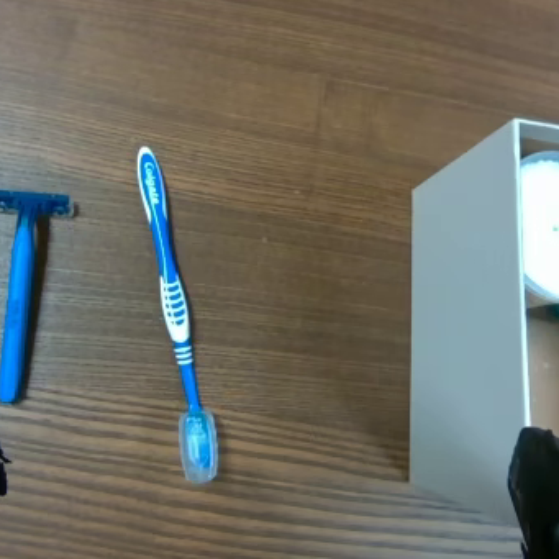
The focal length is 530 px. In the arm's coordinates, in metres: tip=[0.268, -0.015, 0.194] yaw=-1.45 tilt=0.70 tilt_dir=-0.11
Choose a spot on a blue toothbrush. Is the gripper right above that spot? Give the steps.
Blue toothbrush: pixel (197, 428)
Spot straight below the gripper: (184, 409)
Offset right in the image ~ 0.006 m
Offset up in the image ~ -0.010 m
Image right, in the arm's axes = (cos(yaw), sin(yaw)) = (cos(-1.45), sin(-1.45)) = (0.121, -0.993)
Image up, in the arm's axes = (-sin(yaw), cos(yaw)) = (0.993, 0.121)
Move = offset right * image right + offset up * image up = 0.006 * (0.121, -0.993) + (-0.010) * (0.993, 0.121) = (-0.009, -0.007) m
New position = tip + move = (0.268, -0.015) + (-0.009, -0.007) = (0.259, -0.022) m
Distance to move = sqrt((-0.009)**2 + (-0.007)**2) = 0.011 m
Lined up (within 0.02 m)? 0.011 < 0.02, so yes
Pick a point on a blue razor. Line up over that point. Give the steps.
Blue razor: pixel (36, 205)
Spot straight below the gripper: (184, 409)
Offset right in the image ~ -0.085 m
Offset up in the image ~ 0.107 m
Image right, in the arm's axes = (cos(yaw), sin(yaw)) = (cos(-1.45), sin(-1.45)) = (0.121, -0.993)
Image up, in the arm's axes = (-sin(yaw), cos(yaw)) = (0.993, 0.121)
Move = offset right * image right + offset up * image up = -0.085 * (0.121, -0.993) + 0.107 * (0.993, 0.121) = (0.096, 0.097) m
New position = tip + move = (0.268, -0.015) + (0.096, 0.097) = (0.364, 0.082) m
Distance to move = sqrt(0.096**2 + 0.097**2) = 0.136 m
Lined up before moving (within 0.02 m)? 0.136 >= 0.02, so no
